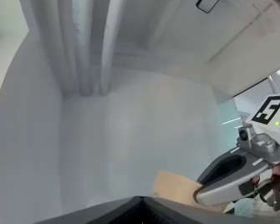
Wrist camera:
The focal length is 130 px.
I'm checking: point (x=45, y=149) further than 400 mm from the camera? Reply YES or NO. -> YES
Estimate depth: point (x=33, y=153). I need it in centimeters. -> 62.7
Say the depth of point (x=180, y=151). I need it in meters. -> 1.514
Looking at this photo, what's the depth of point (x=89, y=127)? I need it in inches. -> 52.1
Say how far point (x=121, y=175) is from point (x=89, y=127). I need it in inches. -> 24.5
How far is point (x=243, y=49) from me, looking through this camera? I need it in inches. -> 71.9
